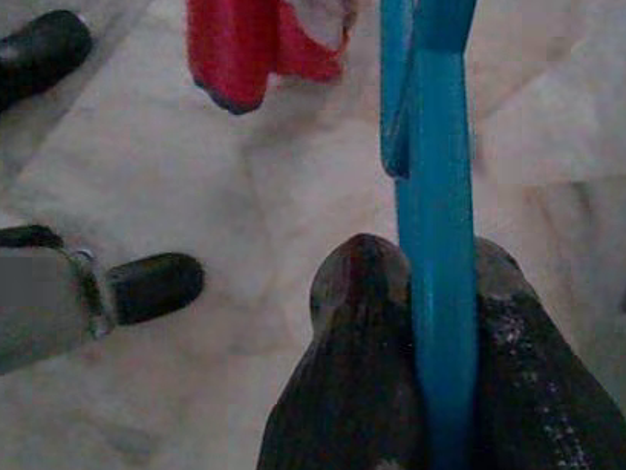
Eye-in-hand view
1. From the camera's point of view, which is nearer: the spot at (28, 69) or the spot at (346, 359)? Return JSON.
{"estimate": "spot at (346, 359)"}
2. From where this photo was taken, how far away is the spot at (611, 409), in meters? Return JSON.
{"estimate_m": 0.061}
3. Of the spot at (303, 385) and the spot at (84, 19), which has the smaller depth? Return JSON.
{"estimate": "spot at (303, 385)"}
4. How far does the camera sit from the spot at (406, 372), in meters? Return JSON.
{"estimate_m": 0.065}
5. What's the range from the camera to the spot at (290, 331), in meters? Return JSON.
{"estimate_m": 0.672}
